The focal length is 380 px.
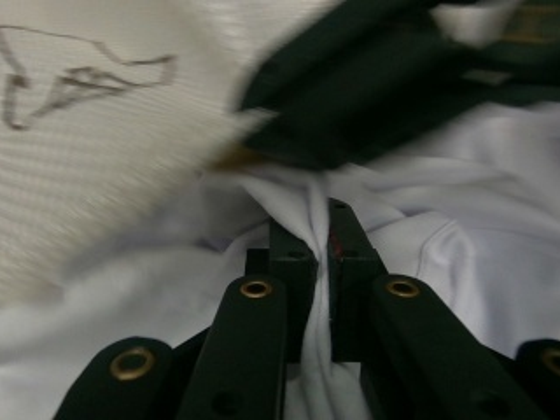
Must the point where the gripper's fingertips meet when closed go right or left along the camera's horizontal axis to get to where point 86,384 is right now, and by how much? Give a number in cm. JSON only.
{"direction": "left", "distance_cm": 3.2}

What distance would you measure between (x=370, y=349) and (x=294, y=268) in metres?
0.020

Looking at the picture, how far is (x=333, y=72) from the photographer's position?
0.070 meters

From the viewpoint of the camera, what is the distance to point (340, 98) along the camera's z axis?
2.85 inches

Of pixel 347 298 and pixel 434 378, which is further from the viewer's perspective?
pixel 347 298

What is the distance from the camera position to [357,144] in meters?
0.079

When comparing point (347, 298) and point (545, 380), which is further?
point (347, 298)

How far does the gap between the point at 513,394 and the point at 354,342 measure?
0.103 ft

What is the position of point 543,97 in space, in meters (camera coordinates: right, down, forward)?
(0.043, -0.019, 0.063)

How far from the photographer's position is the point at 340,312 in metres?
0.073

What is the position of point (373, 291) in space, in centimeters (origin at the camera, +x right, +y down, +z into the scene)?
(1.6, 1.4, 6.7)

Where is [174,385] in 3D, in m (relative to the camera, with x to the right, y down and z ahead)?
(-0.015, 0.025, 0.054)

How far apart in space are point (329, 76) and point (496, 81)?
2.8cm

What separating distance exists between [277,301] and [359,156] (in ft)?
0.115

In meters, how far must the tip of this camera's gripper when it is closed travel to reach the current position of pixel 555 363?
0.069

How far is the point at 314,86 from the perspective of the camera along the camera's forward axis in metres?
0.072

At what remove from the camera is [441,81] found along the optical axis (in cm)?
7.0

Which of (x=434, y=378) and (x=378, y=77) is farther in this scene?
(x=378, y=77)

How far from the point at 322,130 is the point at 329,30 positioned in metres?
0.018

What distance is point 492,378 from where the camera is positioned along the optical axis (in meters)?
0.049

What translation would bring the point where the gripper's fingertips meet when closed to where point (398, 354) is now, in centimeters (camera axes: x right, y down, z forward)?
(1.1, 1.4, -5.7)

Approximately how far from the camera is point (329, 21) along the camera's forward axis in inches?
2.60

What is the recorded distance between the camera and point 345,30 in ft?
0.214
